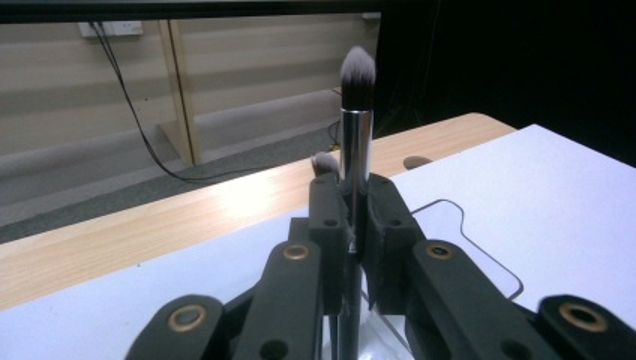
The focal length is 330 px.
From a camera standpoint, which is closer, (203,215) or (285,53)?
(203,215)

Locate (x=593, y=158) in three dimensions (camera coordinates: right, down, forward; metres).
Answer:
(0.391, -0.031, 0.460)

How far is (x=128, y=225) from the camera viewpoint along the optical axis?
1.042 feet

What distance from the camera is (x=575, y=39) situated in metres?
0.904

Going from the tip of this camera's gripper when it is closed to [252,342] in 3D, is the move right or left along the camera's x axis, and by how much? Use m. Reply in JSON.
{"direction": "left", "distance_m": 0.019}

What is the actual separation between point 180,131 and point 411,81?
100.8 cm

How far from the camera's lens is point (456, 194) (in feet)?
1.207

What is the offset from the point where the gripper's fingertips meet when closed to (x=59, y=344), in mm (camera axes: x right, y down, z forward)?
(-174, 97, 91)

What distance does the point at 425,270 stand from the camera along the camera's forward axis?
6.5 centimetres

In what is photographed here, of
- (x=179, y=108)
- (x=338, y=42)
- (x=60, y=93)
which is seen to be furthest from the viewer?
(x=338, y=42)

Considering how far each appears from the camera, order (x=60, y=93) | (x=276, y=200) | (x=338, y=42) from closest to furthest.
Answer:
(x=276, y=200) → (x=60, y=93) → (x=338, y=42)

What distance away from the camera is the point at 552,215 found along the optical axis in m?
0.351

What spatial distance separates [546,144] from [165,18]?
83.3cm

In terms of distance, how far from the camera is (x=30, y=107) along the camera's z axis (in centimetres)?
100.7

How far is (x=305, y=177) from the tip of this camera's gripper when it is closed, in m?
0.291

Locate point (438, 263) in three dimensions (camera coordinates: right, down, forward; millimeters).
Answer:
(25, 17, 67)

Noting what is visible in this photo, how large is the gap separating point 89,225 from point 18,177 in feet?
3.994

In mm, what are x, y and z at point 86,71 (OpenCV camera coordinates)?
(-748, -350, 1038)

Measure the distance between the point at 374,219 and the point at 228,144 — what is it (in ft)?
5.358

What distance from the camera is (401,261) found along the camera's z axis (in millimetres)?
79

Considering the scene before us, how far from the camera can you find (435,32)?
4.253ft

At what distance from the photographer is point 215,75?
1.322m

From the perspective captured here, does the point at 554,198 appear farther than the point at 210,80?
No

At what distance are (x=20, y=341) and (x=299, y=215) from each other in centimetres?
21.4

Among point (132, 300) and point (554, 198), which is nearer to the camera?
point (132, 300)

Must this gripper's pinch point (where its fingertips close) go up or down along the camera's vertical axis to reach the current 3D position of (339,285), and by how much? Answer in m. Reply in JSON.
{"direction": "down", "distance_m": 0.019}

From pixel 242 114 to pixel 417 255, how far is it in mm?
1676
